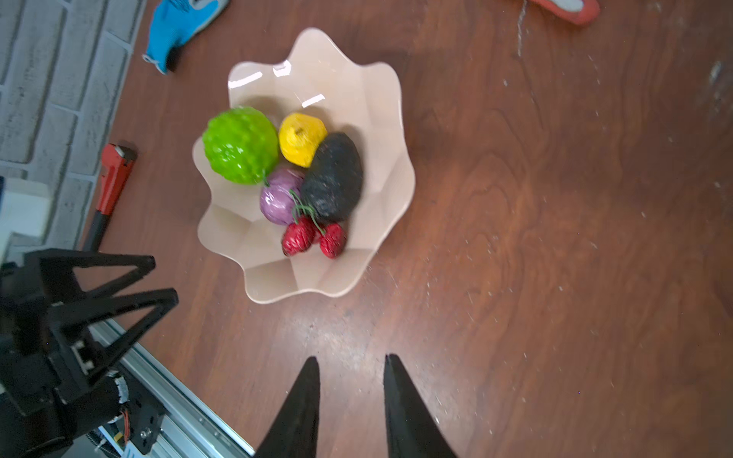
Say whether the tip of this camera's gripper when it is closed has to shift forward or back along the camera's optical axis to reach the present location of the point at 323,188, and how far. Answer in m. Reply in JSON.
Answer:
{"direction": "forward", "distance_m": 0.149}

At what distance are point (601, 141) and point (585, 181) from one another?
0.112 ft

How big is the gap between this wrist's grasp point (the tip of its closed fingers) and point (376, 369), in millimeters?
210

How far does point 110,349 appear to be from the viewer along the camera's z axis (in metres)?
0.220

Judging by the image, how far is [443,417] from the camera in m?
0.253

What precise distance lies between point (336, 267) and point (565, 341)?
0.210 metres

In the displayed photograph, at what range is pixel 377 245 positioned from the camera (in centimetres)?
23.2

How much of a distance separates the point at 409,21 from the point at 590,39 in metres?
0.170

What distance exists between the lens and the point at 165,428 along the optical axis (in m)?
0.383

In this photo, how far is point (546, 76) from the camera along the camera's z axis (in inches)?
9.43

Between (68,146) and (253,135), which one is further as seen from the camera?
(68,146)

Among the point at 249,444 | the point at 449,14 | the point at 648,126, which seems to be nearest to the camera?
the point at 648,126

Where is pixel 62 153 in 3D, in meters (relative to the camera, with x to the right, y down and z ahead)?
(-0.571, -0.129, 0.506)

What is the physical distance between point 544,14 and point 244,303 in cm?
44.8

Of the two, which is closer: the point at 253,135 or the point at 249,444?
the point at 253,135

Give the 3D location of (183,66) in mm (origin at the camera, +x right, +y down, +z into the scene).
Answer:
(-278, -242, 425)

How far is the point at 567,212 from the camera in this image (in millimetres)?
227

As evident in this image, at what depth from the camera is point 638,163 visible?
0.697 ft

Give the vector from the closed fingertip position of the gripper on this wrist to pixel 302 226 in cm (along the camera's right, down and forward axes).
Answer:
(-5.0, -4.7, 16.8)

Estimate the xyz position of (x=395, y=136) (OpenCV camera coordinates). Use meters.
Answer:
(0.039, -0.075, 0.239)

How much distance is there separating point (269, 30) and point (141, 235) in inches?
14.66

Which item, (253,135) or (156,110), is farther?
(156,110)

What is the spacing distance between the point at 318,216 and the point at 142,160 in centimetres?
39.9

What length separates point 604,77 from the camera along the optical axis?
22.4 cm

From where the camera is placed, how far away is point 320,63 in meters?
0.267

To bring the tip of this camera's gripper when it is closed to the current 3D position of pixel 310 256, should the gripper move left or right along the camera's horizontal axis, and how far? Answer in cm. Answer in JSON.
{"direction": "left", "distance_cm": 4.5}

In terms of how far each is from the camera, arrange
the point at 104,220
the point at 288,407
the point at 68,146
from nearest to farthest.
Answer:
the point at 288,407 → the point at 104,220 → the point at 68,146
